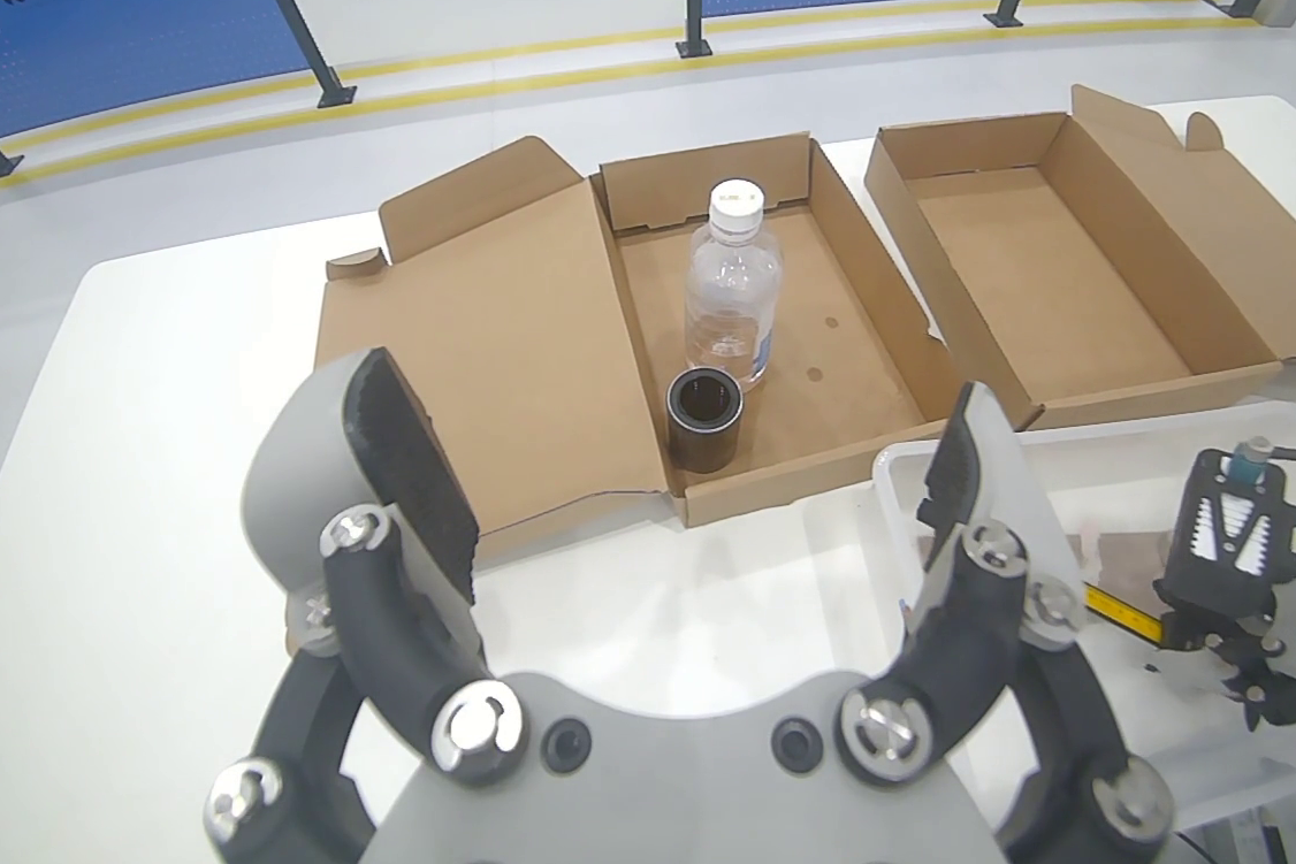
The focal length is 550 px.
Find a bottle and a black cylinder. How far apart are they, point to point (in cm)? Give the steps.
Bottle: pixel (736, 267), depth ≈ 33.3 cm
Black cylinder: pixel (706, 402), depth ≈ 38.2 cm
Difference across the image ≈ 8.7 cm
Depth difference = 38.2 − 33.3 = 4.9 cm
Total distance = √(difference across the image² + depth difference²) = √(8.7² + 4.9²) = 10.0 cm
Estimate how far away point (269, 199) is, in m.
1.876
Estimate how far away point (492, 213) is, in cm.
50.5
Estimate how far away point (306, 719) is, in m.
0.073
